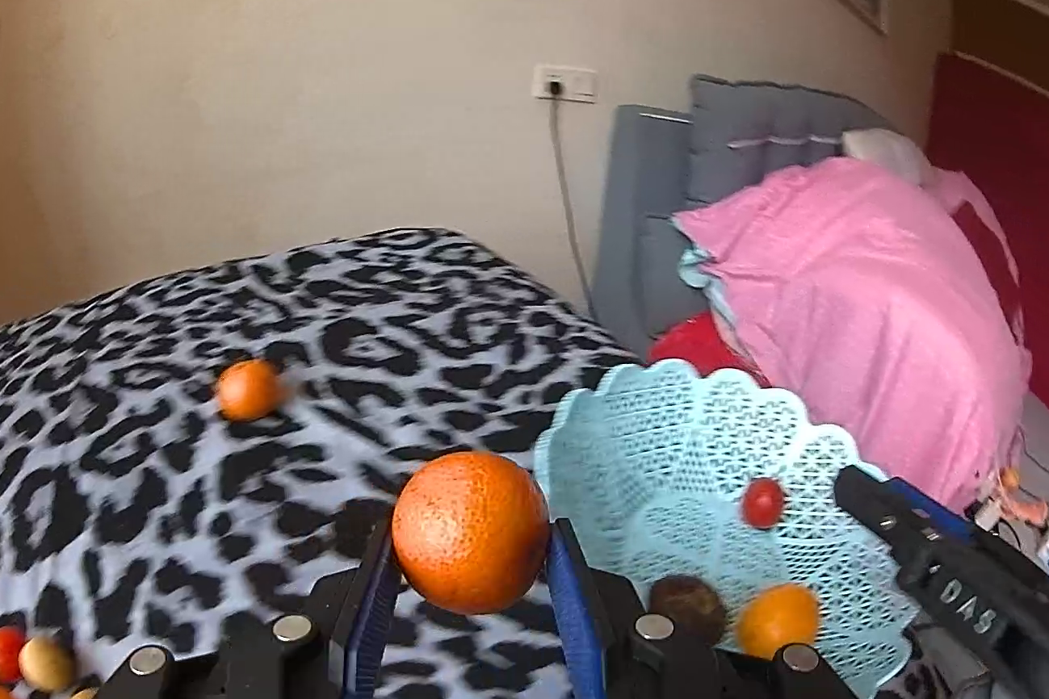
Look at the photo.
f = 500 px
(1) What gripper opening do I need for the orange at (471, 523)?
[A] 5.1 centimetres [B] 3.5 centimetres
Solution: [B]
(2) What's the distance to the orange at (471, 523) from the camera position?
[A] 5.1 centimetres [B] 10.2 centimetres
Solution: [B]
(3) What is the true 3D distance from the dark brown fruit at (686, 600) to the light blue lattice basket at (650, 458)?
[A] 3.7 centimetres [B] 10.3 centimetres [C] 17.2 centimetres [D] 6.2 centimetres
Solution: [B]
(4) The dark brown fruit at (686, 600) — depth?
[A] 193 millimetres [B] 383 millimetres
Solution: [A]
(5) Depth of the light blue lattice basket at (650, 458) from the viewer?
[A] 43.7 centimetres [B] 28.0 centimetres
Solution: [B]
